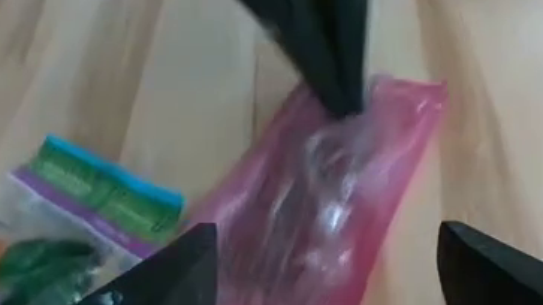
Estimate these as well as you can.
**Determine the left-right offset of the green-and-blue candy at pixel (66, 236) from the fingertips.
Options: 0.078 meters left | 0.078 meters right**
0.078 meters left

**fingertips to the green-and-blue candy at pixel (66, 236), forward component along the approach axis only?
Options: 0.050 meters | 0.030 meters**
0.030 meters

